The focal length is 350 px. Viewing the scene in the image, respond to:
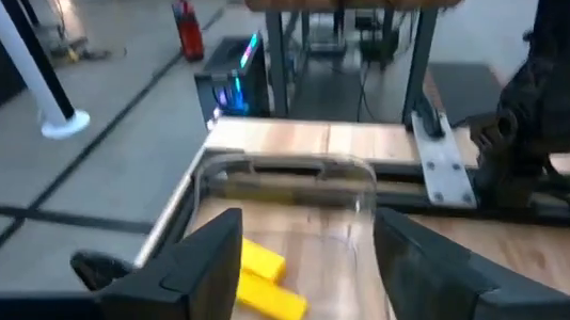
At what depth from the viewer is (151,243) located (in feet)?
1.249

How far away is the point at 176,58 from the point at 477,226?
3060 millimetres

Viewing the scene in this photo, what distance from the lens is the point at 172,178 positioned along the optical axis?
5.894ft

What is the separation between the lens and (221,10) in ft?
12.834

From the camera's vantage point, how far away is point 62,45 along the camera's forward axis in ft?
10.606

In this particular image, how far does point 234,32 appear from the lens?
3271 millimetres

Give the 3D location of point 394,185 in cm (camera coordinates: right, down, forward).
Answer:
(13.5, 3.1, 42.8)

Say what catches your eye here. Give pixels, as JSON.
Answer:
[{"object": "clear tray", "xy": [288, 184]}]

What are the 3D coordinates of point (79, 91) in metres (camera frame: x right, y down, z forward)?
(-1.610, -0.539, 2.671)

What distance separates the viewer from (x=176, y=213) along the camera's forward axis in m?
0.412

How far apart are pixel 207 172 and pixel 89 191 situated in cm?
158.7

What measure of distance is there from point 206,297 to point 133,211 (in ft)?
5.652

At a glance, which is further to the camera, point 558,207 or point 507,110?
point 558,207

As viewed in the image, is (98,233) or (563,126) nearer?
(563,126)

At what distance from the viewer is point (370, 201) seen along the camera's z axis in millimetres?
416

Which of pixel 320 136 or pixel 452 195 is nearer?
pixel 452 195

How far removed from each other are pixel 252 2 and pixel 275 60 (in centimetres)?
31.6

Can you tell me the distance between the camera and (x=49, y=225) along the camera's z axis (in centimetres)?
158.7
